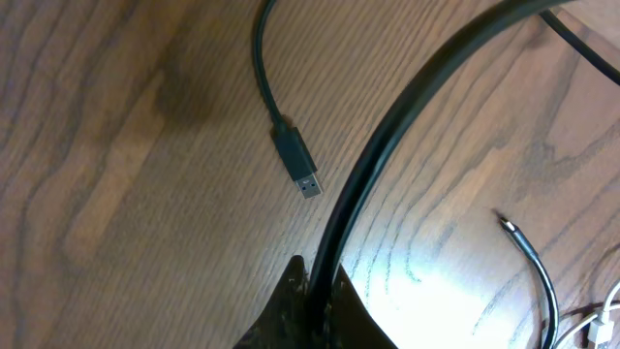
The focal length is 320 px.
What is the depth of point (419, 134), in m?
0.188
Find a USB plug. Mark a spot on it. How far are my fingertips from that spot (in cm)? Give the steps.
Where the fingertips would meet: at (306, 288), depth ≈ 9.5 cm
USB plug: at (292, 148), depth ≈ 18.0 cm
Ahead = object depth - fingertip depth = 18.0 - 9.5 = 8.5 cm
Right of the fingertips ≈ -0.8 cm
Down from the fingertips ≈ -4.9 cm
Total distance = √(ahead² + right² + down²) = √(8.5² + (-0.8)² + (-4.9)²) = 9.8 cm
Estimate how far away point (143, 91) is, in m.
0.172
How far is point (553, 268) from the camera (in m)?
0.203
